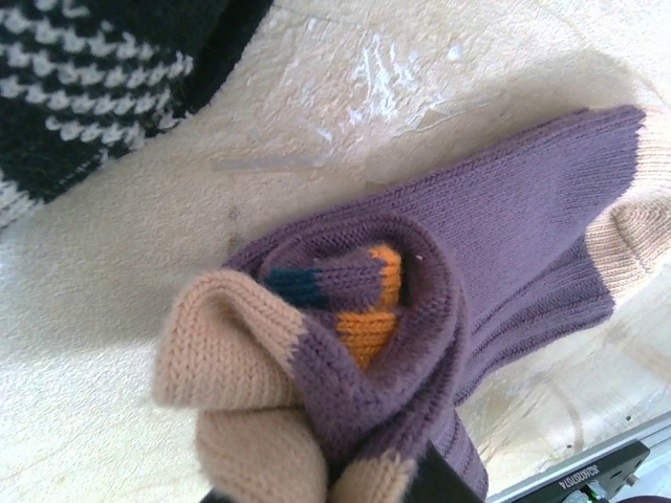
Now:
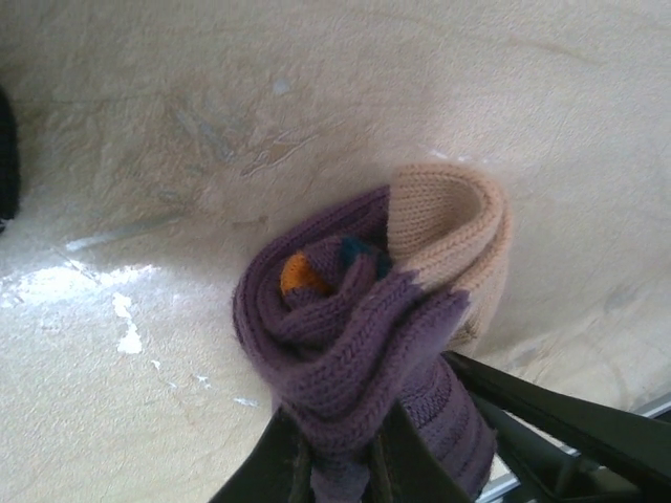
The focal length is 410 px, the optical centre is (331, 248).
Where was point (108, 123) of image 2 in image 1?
[304, 40]
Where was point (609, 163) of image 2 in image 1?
hidden
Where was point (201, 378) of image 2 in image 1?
hidden
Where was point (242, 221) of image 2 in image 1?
[375, 182]
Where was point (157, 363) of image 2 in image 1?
hidden
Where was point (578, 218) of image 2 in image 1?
hidden
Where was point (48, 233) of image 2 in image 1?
[201, 146]
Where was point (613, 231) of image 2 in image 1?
hidden
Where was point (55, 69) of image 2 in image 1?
out of view
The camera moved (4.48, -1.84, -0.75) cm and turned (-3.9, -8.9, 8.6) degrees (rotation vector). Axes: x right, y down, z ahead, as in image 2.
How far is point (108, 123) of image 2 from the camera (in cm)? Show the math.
In image 1: (304, 40)
Lens distortion: small
Corrected for the turn = (304, 40) rotated by (3.9, 8.9, -8.6) degrees = (334, 6)
Disparity in x = 334 - 108 = 226 px
Pixels from centre = 334 - 331 = 3 px
Depth = (focal length × move right - pixels from centre × move ahead) / disparity = (410 × 4.48 - 3 × (-0.75)) / 226 = (1836.8 - (-2.25)) / 226 = 1839.05 / 226 = 8.1 cm
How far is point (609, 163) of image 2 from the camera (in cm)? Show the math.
In image 1: hidden, so can't triangulate
Depth ≈ 14.4 cm
